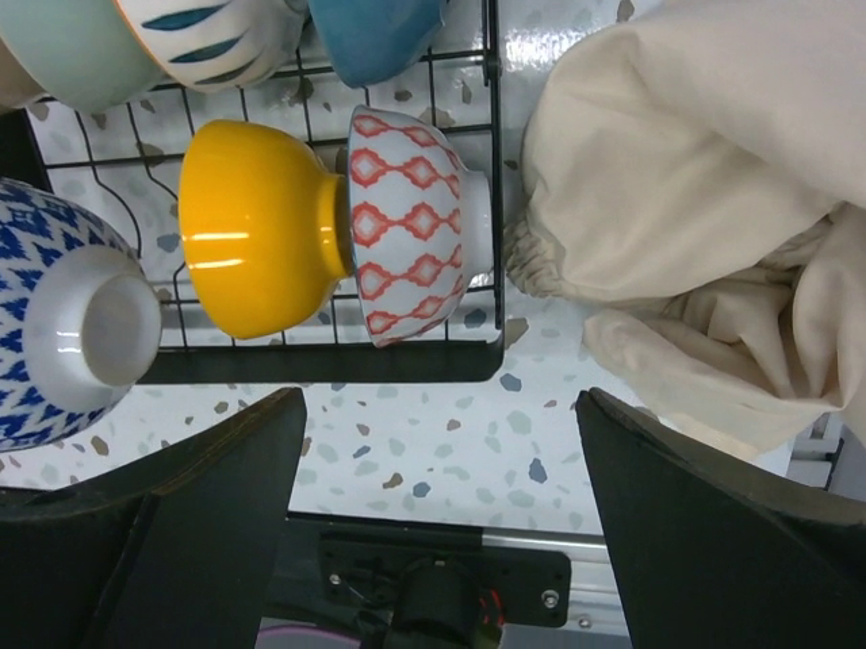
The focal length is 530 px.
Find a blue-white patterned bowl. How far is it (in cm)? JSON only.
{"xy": [79, 304], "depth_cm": 19.8}
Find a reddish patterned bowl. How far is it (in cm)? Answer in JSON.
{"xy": [420, 206], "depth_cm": 21.5}
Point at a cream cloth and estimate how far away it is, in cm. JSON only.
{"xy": [696, 142], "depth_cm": 23.0}
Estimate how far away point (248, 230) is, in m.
0.23
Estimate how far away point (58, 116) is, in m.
0.33
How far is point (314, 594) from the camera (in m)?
0.45
